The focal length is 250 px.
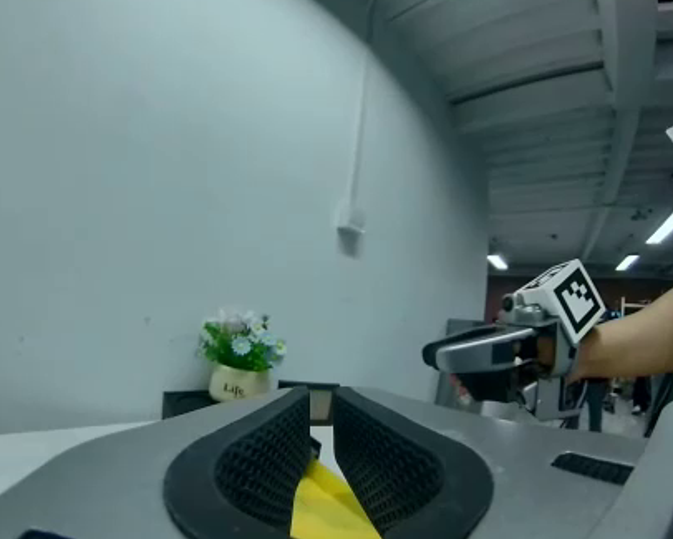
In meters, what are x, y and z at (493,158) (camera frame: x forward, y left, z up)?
(2.093, -1.509, 1.051)

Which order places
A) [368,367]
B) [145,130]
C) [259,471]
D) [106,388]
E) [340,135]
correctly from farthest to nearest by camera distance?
1. [368,367]
2. [340,135]
3. [145,130]
4. [106,388]
5. [259,471]

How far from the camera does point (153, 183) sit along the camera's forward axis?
41.5 cm

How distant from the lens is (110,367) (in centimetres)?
35.8

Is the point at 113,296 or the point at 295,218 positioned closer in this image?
the point at 113,296

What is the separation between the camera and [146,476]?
4.2 cm

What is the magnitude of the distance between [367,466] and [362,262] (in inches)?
31.72

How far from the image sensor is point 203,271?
1.635ft

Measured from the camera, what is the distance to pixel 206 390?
1.536 ft

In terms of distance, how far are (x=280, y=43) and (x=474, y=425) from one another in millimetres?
943

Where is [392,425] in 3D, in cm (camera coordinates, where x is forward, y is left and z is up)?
(7.2, -1.8, -5.0)

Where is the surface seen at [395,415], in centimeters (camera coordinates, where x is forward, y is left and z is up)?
(7.8, -2.1, -5.0)

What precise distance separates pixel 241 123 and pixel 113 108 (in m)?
0.294

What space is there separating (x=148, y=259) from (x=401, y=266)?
3.006 feet

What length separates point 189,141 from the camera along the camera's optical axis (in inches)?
18.14

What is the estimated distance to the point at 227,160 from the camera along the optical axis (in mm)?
527

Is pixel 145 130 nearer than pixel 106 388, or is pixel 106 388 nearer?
pixel 106 388

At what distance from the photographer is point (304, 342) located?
70.1 centimetres

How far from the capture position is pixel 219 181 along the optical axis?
51.7cm

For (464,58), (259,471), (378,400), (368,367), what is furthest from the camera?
(464,58)

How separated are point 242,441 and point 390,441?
0.047m

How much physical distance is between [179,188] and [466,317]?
191.8cm

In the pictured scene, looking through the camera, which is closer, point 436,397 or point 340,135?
point 340,135
